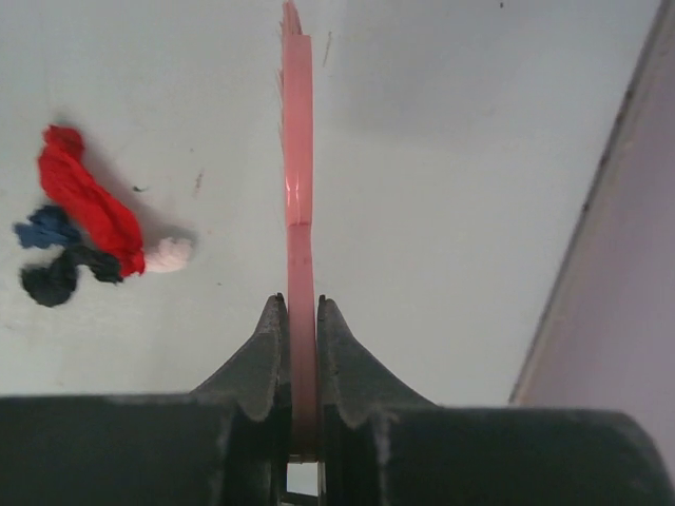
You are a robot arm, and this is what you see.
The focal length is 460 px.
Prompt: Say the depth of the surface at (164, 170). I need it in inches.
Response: Approximately 13.6 in.

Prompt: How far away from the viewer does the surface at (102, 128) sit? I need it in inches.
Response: Approximately 13.1 in.

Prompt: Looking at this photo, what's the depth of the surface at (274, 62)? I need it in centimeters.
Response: Approximately 34.0 cm.

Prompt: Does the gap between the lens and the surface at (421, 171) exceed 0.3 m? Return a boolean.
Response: True

